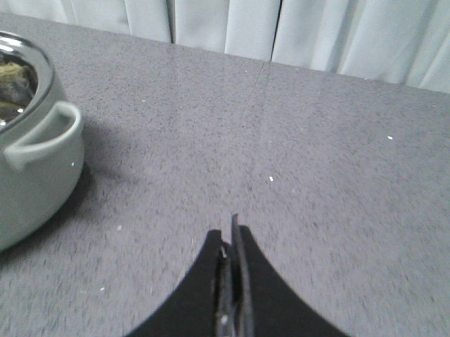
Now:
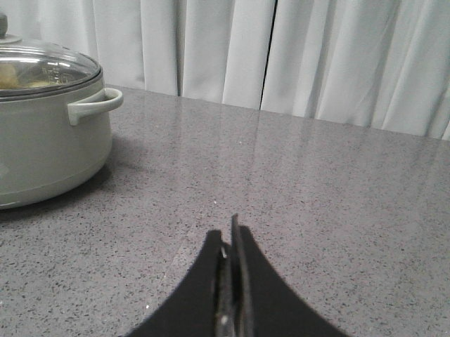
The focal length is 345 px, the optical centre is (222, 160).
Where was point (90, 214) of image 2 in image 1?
[59, 260]
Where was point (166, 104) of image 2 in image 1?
[156, 60]
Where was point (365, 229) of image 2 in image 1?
[390, 271]
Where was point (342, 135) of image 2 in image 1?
[369, 101]
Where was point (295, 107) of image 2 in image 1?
[315, 60]
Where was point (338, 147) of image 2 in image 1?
[363, 124]
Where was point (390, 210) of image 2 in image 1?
[421, 235]
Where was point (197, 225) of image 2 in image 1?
hidden
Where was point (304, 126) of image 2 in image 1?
[324, 89]
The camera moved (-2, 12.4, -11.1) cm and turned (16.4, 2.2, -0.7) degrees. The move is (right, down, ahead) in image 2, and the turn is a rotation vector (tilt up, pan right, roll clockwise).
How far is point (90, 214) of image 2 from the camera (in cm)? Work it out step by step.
Same point in image 1: (59, 260)
Lens distortion: small
Without the rotation = (59, 260) rotated by (-16.4, -2.2, 0.7) degrees = (16, 381)
Shift in y = 381 - 214 = 167 px
Pixels from centre = 381 - 160 = 221 px
Depth = (focal length * move down - pixels from centre * move ahead) / shift = (345 * 12.4 - 221 * (-11.1)) / 167 = (4278 - (-2453.1)) / 167 = 6731.1 / 167 = 40.3 cm
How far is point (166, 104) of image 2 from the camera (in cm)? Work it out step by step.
Same point in image 1: (156, 60)
Lens distortion: small
Without the rotation = (156, 60) rotated by (-16.4, -2.2, 0.7) degrees = (146, 160)
Shift in y = 160 - 104 = 56 px
Pixels from centre = 160 - 160 = 0 px
Depth = (focal length * move down - pixels from centre * move ahead) / shift = (345 * 12.4 - 0 * (-11.1)) / 56 = (4278 - 0) / 56 = 4278 / 56 = 76.4 cm
